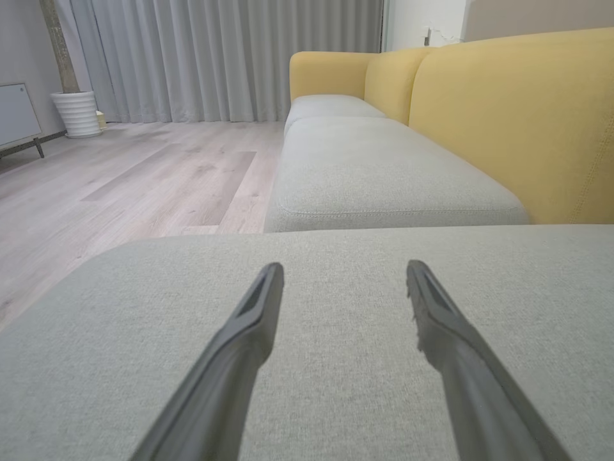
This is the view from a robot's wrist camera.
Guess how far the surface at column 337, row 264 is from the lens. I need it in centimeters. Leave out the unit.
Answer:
35.8
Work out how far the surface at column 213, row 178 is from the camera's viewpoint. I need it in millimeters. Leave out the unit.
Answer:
1862
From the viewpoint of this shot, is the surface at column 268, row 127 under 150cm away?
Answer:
No
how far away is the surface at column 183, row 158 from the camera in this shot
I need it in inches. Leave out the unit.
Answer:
89.9
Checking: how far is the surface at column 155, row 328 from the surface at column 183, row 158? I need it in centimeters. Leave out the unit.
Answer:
219.6
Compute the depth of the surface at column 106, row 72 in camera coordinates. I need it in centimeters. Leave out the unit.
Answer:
347.5
